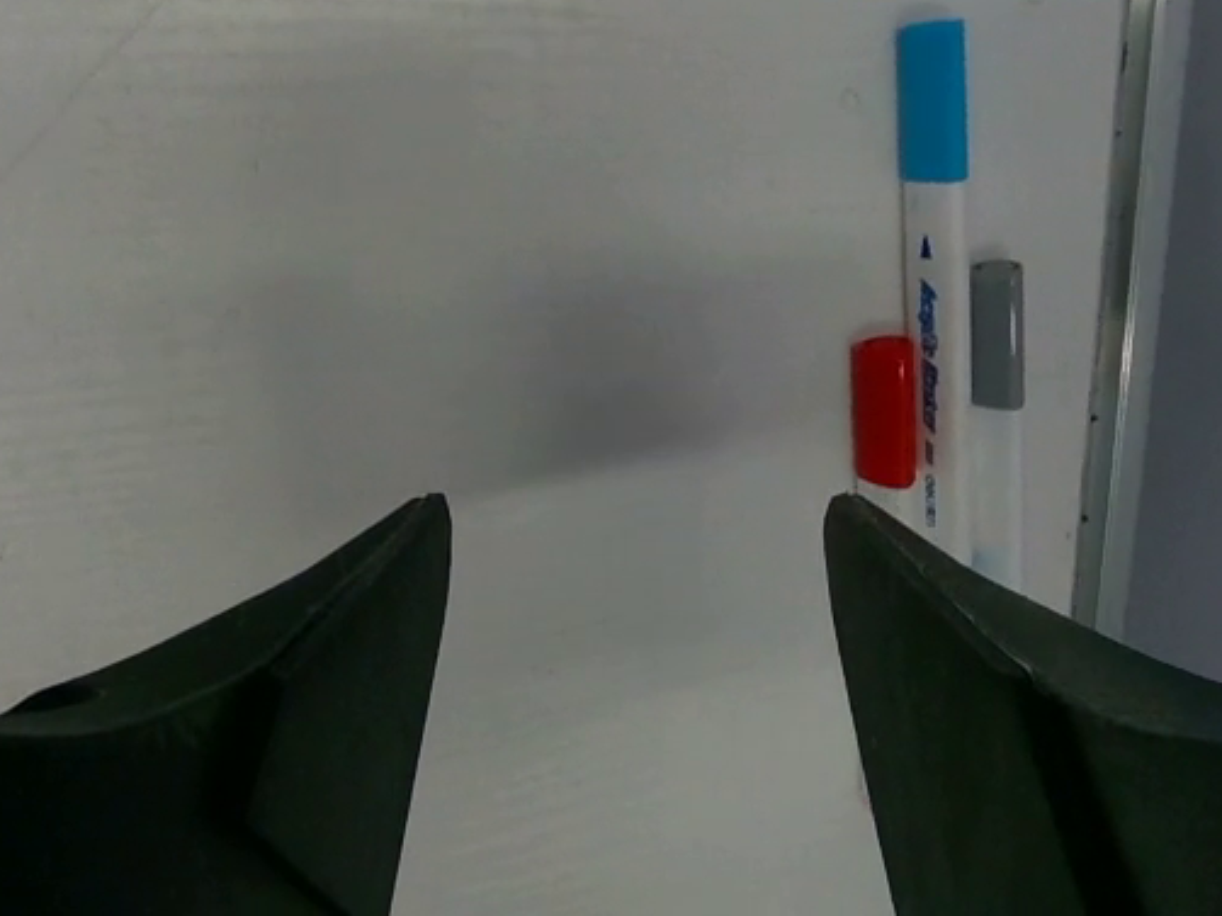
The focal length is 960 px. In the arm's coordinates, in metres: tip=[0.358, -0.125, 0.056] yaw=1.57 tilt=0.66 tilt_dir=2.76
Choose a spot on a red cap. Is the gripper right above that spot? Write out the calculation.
Red cap: pixel (880, 358)
Where the gripper would land: (579, 386)
Gap right in the image ≈ 0.063 m
Gap up in the image ≈ 0.002 m
Image right, in the arm's axes = (cos(yaw), sin(yaw)) = (cos(1.57), sin(1.57)) = (0.001, 1.000)
Image up, in the arm's axes = (-sin(yaw), cos(yaw)) = (-1.000, 0.001)
Move = gap right × image right + gap up × image up = 0.063 × (0.001, 1.000) + 0.002 × (-1.000, 0.001) = (-0.002, 0.063) m
New position = tip + move = (0.358, -0.125) + (-0.002, 0.063) = (0.356, -0.062) m
Distance to move = √((-0.002)² + 0.063²) = 0.063 m
Lined up (within 0.02 m)? 0.063 ≥ 0.02, so no
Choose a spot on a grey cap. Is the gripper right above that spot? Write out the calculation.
Grey cap: pixel (999, 278)
Where the gripper would land: (579, 386)
Gap right in the image ≈ 0.088 m
Gap up in the image ≈ 0.018 m
Image right, in the arm's axes = (cos(yaw), sin(yaw)) = (cos(1.57), sin(1.57)) = (0.001, 1.000)
Image up, in the arm's axes = (-sin(yaw), cos(yaw)) = (-1.000, 0.001)
Move = gap right × image right + gap up × image up = 0.088 × (0.001, 1.000) + 0.018 × (-1.000, 0.001) = (-0.018, 0.088) m
New position = tip + move = (0.358, -0.125) + (-0.018, 0.088) = (0.340, -0.037) m
Distance to move = √((-0.018)² + 0.088²) = 0.090 m
Lined up (within 0.02 m)? 0.090 ≥ 0.02, so no
